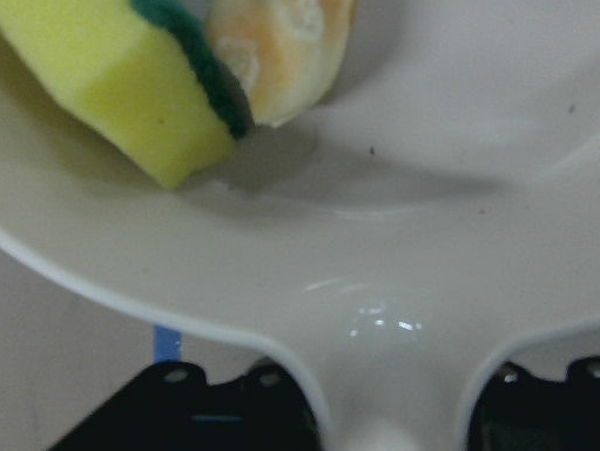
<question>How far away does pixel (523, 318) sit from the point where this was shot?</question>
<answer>The distance between the lens and pixel (523, 318) is 12.4 cm.</answer>
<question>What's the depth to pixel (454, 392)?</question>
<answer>The distance from the camera to pixel (454, 392) comes out to 10.9 cm.</answer>
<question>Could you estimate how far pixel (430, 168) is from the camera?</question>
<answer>From the lens, pixel (430, 168) is about 16.1 cm away.</answer>
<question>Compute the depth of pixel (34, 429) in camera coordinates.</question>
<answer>Relative to the camera, pixel (34, 429) sits at a depth of 21.6 cm.</answer>
